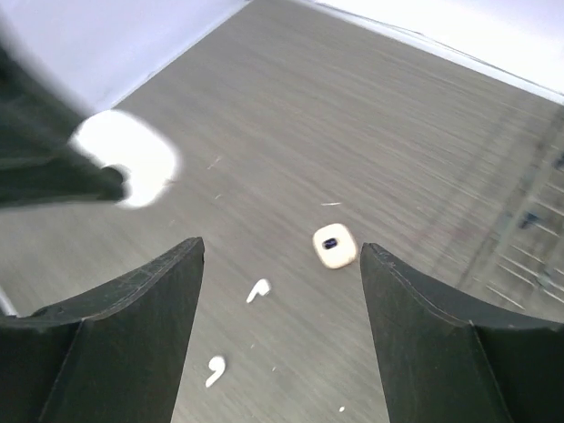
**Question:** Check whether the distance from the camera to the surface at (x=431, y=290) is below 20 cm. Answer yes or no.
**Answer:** Yes

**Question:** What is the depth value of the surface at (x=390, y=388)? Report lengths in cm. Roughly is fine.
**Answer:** 11 cm

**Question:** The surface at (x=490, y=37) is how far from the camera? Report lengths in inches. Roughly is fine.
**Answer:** 21 in

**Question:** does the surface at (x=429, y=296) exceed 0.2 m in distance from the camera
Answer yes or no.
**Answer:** No

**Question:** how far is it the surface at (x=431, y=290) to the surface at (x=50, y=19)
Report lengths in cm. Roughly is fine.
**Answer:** 68 cm

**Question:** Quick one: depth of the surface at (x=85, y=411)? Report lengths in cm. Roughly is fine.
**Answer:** 7 cm

